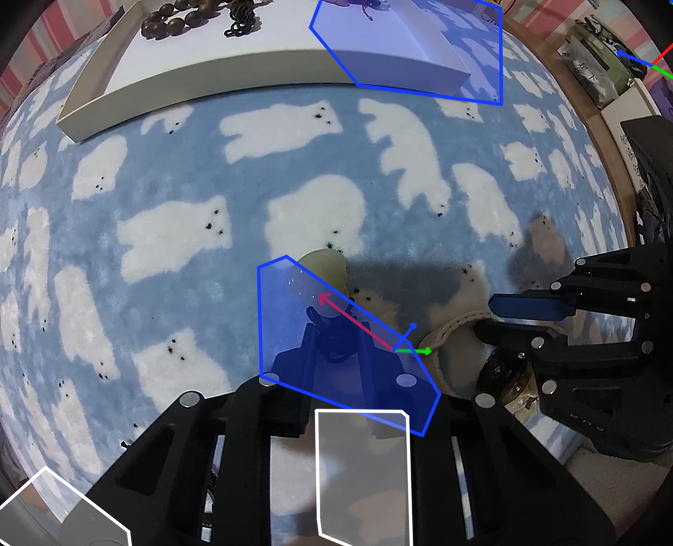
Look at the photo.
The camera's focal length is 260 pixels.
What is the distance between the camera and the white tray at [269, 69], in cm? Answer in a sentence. The distance from the camera to the white tray at [269, 69] comes out to 13.0 centimeters.
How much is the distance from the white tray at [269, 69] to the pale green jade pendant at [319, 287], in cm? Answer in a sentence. The distance separating the white tray at [269, 69] and the pale green jade pendant at [319, 287] is roughly 14.4 centimeters.
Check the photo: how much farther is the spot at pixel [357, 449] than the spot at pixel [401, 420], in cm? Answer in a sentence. Measured from the camera, the spot at pixel [357, 449] sits behind the spot at pixel [401, 420] by 6.4 centimeters.
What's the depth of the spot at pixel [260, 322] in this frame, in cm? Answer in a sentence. From the lens, the spot at pixel [260, 322] is about 12.8 centimeters away.
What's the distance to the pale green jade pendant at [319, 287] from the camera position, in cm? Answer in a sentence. From the look of it, the pale green jade pendant at [319, 287] is 12.7 centimeters from the camera.
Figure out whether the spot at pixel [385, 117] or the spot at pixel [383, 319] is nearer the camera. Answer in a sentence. Of the spot at pixel [383, 319] and the spot at pixel [385, 117], the one in front from the camera's view is the spot at pixel [383, 319].
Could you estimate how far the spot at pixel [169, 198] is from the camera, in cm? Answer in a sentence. The distance between the lens and the spot at pixel [169, 198] is 12.6 centimeters.
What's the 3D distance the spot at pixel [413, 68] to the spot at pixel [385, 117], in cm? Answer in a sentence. The vector from the spot at pixel [413, 68] to the spot at pixel [385, 117] has a length of 4.8 centimeters.
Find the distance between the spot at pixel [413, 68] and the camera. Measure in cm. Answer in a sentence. In this image, the depth of the spot at pixel [413, 68] is roughly 14.4 centimeters.
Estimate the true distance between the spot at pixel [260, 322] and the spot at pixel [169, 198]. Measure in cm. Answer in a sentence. The spot at pixel [260, 322] and the spot at pixel [169, 198] sit about 9.1 centimeters from each other.
